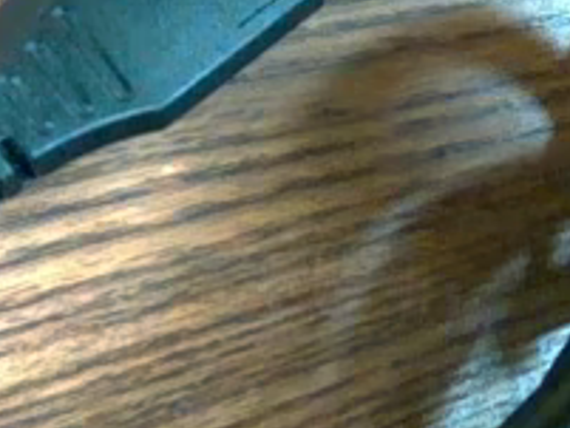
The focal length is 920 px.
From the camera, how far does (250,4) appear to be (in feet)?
0.245

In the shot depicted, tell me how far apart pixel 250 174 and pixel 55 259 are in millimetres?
19

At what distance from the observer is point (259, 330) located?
3.65 inches

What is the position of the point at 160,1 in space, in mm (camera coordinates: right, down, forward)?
(-9, -16, 72)

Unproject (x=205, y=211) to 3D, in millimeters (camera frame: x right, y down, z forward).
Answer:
(-7, 0, 89)

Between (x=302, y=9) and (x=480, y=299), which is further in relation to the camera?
(x=480, y=299)

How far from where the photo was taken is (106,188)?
85 millimetres

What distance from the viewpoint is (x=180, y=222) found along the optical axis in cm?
8.8

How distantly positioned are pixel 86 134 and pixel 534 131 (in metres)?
0.051

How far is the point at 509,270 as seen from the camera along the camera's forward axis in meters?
0.103

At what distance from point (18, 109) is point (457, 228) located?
48mm

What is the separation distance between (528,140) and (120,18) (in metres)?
0.049

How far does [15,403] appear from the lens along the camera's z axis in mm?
85

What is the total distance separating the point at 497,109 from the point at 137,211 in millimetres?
40

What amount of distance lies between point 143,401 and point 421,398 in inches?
1.22

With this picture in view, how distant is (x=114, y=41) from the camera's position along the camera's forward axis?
0.235ft

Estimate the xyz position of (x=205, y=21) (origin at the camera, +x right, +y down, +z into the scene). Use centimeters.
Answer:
(-0.6, -1.5, 7.4)

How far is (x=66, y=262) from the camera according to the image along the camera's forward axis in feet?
0.278

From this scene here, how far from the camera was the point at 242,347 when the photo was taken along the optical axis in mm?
92
